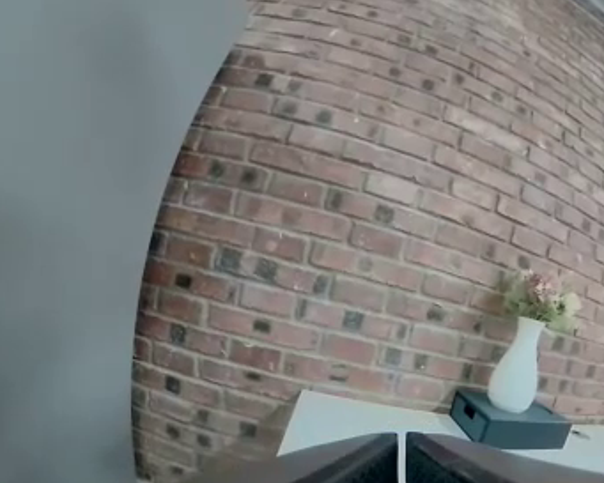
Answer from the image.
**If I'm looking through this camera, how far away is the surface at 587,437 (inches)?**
The camera is 12.3 inches from the surface at 587,437.

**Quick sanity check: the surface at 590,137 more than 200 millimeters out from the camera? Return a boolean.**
true

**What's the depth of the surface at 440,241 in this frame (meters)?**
I'd estimate 0.548 meters.

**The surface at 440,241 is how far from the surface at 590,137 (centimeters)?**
It comes to 68.9 centimeters.

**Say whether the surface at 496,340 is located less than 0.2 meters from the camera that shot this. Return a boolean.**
false

